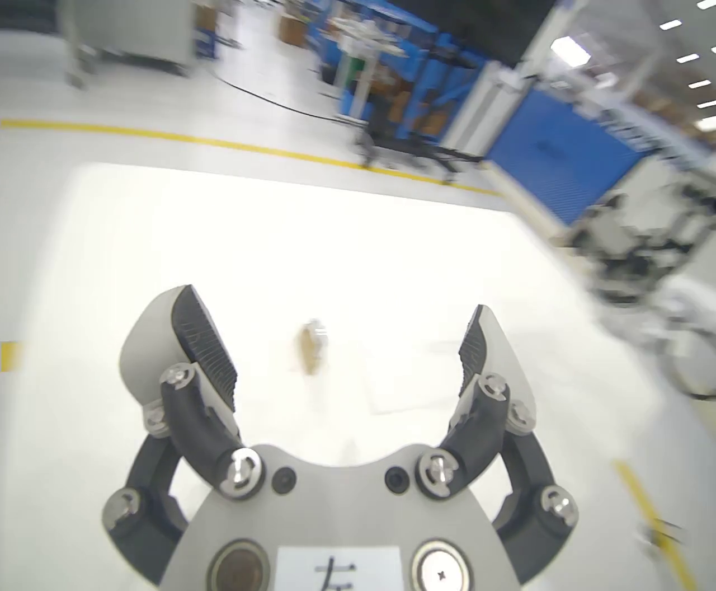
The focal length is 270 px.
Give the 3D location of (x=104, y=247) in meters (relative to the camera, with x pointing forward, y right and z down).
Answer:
(0.279, -0.268, -0.052)

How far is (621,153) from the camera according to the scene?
2139 mm

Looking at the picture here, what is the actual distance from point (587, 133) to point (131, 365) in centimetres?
358.3

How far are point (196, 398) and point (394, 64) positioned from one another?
3.371 meters

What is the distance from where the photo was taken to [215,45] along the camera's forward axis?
2.564 metres

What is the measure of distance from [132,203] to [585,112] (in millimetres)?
3579

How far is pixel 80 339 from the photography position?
0.734 feet

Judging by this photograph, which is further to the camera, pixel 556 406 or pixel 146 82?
pixel 146 82

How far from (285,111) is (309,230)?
2.590 m

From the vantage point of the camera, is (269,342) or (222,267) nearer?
(269,342)

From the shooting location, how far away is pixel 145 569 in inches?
2.09

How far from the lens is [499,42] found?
6.060ft

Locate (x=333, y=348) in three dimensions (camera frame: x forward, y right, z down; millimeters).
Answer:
(309, -17, 61)

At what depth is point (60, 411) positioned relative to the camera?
191mm

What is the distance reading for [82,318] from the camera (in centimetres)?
23.4

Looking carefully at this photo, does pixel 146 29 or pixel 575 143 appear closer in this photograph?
pixel 146 29

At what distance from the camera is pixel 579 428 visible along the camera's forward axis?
37.6cm
